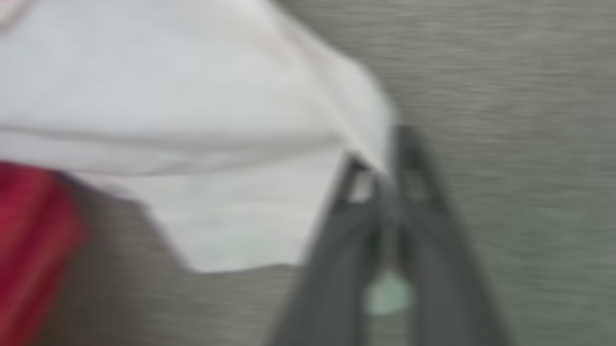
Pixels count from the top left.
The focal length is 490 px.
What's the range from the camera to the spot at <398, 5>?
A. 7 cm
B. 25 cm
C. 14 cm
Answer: C
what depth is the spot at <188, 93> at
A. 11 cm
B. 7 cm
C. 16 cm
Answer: A
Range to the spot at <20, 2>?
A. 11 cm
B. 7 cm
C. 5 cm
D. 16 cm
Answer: A
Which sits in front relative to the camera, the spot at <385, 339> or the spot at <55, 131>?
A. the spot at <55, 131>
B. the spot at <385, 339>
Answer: A
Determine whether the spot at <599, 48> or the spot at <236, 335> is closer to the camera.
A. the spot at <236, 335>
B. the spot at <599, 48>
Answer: B
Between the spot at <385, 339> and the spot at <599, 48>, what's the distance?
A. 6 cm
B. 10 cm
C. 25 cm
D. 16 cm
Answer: B
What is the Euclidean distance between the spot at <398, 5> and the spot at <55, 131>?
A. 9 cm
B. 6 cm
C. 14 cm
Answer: A
